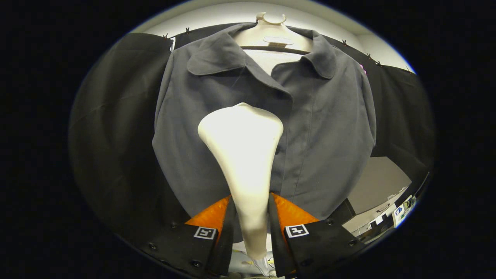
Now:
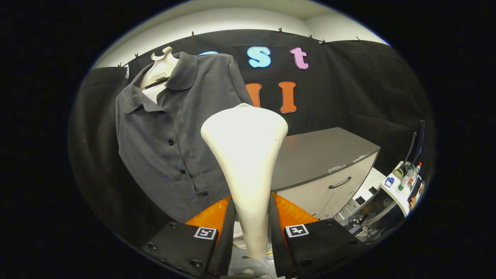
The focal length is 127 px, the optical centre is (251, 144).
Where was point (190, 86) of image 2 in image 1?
[330, 77]
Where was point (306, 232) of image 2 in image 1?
on the gripper
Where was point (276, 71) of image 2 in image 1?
hidden
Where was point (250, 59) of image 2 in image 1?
hidden
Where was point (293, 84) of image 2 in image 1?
hidden
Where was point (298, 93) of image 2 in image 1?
hidden
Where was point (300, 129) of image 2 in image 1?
hidden
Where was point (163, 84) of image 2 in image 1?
[296, 53]
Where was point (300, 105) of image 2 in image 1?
hidden
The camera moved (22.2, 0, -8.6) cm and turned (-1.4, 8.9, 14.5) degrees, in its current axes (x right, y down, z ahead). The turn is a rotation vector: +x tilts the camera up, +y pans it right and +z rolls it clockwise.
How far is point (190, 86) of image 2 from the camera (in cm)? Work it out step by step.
Same point in image 1: (330, 77)
Lens distortion: too large to triangulate
Estimated depth ≈ 25.0 cm
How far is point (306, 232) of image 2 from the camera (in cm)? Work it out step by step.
Same point in image 1: it moves with the camera, so can't triangulate
Estimated depth ≈ 5.5 cm
